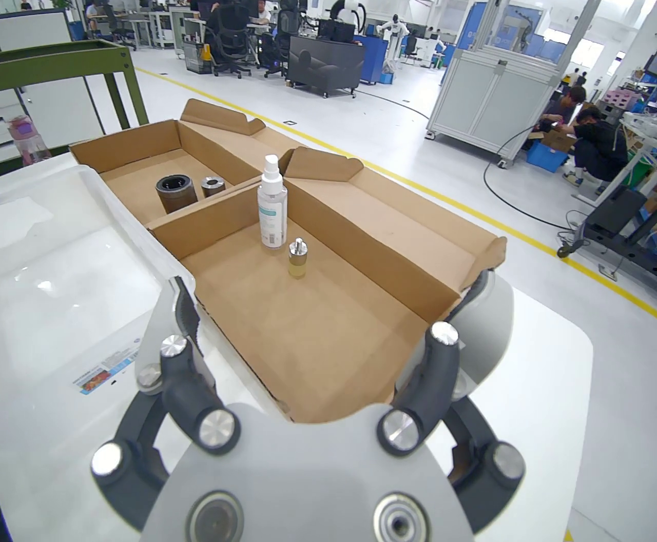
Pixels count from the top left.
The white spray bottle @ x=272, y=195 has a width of 4.0 cm.
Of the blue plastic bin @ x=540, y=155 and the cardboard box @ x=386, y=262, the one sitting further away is the blue plastic bin.
